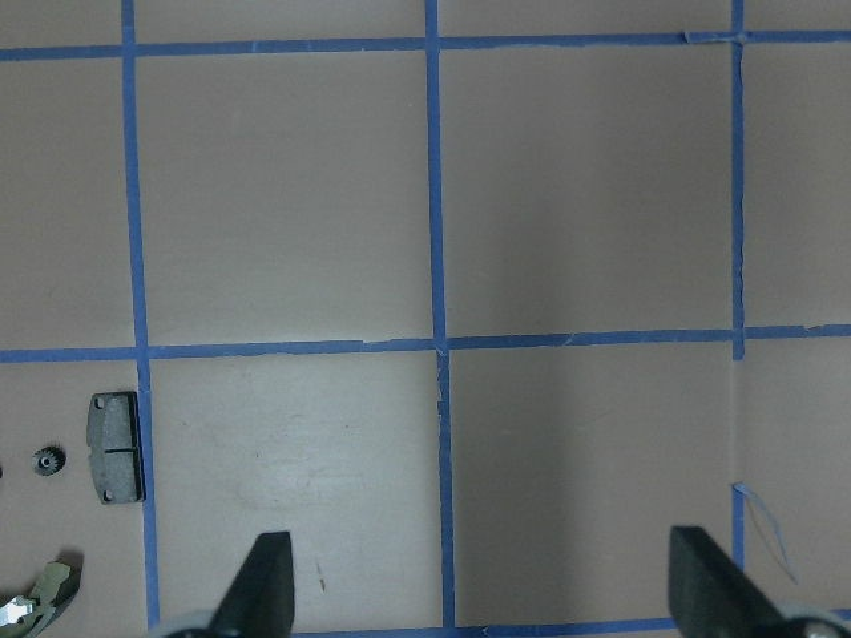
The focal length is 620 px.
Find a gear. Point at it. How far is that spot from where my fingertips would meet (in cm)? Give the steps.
Where the fingertips would meet: at (476, 542), depth ≈ 16.0 cm
Gear: at (48, 459), depth ≈ 49.2 cm
Ahead = object depth − fingertip depth = 49.2 − 16.0 = 33.2 cm
Right of the fingertips ≈ -31.7 cm
Down from the fingertips ≈ 5.3 cm
Straight-line distance = √(ahead² + right² + down²) = √(33.2² + (-31.7)² + 5.3²) = 46.2 cm
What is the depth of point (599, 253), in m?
0.498
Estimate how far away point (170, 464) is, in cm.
49.7
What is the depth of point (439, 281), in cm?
49.6
